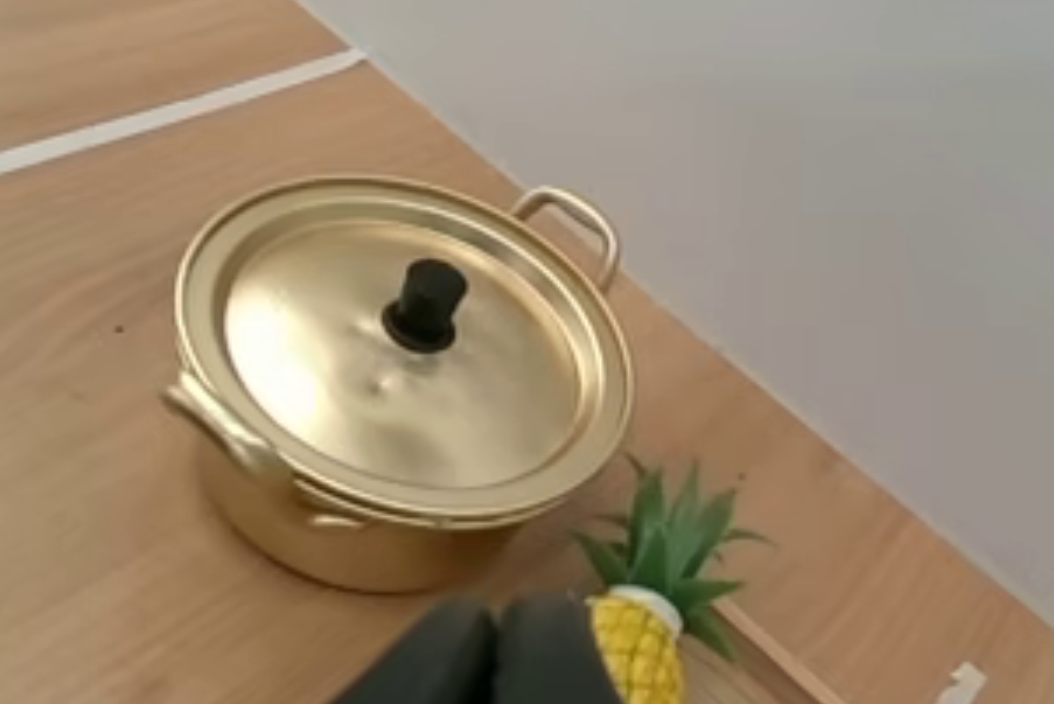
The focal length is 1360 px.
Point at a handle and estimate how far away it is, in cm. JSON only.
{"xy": [576, 208], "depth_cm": 56.9}
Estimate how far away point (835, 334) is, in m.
0.640
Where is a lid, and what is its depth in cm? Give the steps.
Position in the image: (414, 348)
Endpoints: (180, 333), (627, 364)
Apparent span = sqrt((627 - 180)^2 + (364 - 333)^2) = 448 px
Physical span ≈ 16.6 cm
Depth = focal length * physical span / apparent span = 1360 * 16.6 / 448 = 50.4 cm
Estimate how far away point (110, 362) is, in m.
0.528
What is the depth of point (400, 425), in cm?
46.5
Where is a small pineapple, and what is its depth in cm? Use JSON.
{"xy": [656, 600], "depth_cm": 46.8}
